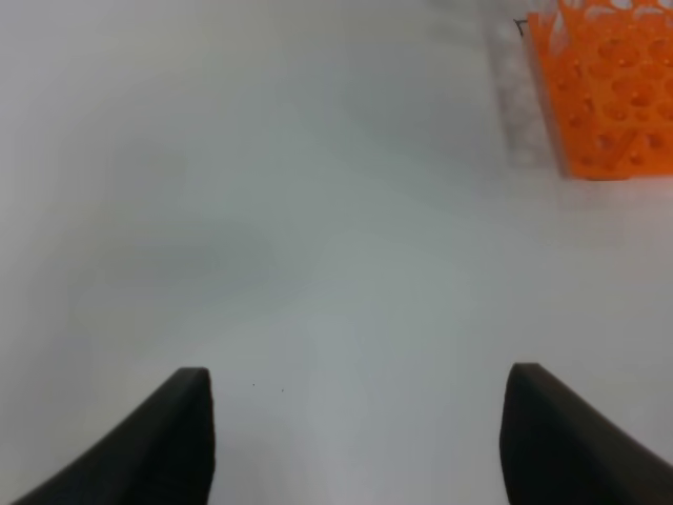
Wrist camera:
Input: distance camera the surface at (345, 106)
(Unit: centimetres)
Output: Approximately 47.2 cm.
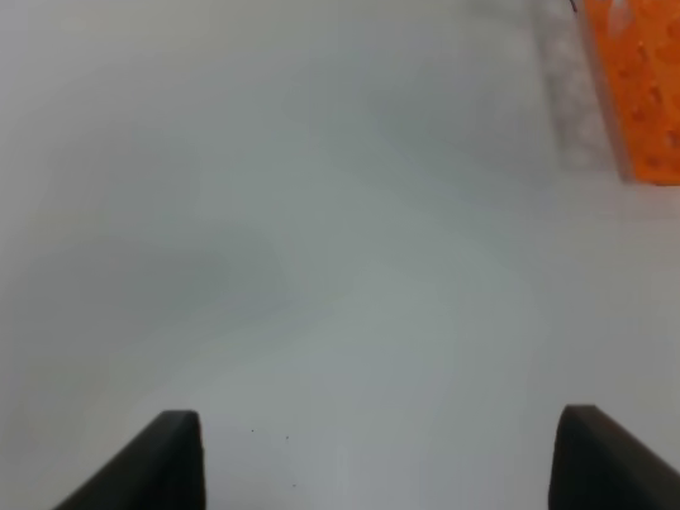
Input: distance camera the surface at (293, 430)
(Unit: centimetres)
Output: Approximately 35.8 cm.
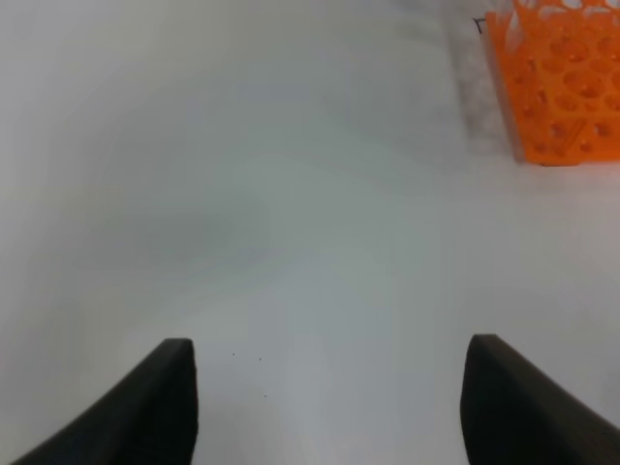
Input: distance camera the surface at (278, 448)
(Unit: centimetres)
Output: Approximately 33.1 cm.
